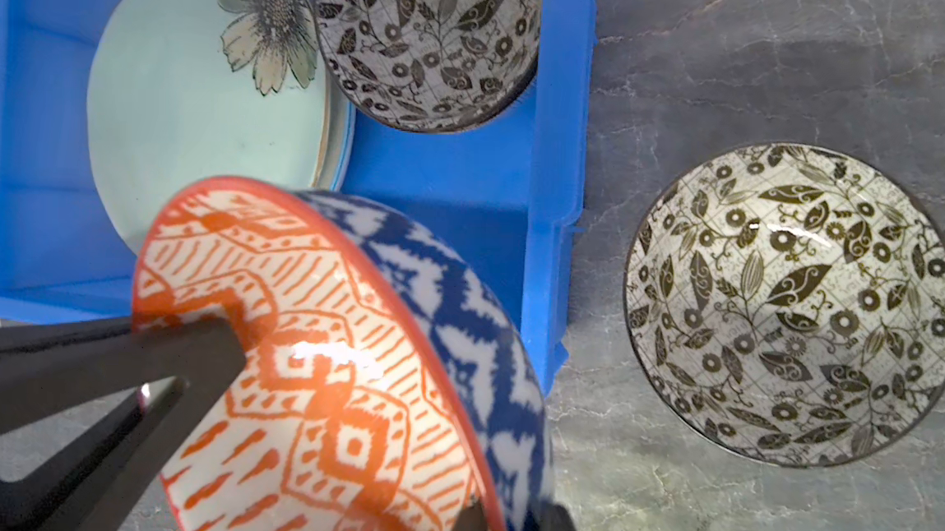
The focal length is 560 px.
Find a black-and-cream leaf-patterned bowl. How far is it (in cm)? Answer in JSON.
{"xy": [793, 289], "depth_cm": 25.5}
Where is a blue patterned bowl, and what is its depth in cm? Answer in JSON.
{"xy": [459, 313], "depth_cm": 8.7}
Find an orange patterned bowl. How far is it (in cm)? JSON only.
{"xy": [327, 474], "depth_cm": 15.2}
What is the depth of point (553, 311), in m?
0.225
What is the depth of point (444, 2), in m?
0.307
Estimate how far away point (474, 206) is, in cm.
33.3
